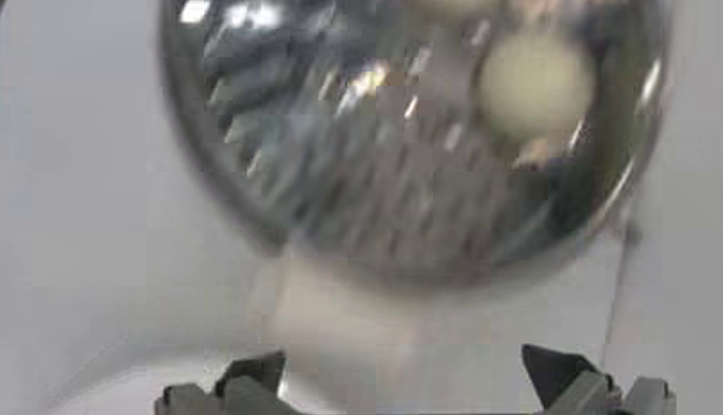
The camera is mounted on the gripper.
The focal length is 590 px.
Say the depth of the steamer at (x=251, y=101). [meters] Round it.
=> 0.35
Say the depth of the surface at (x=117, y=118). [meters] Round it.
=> 0.47
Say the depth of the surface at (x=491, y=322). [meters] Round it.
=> 0.54
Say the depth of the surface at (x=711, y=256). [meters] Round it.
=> 0.51
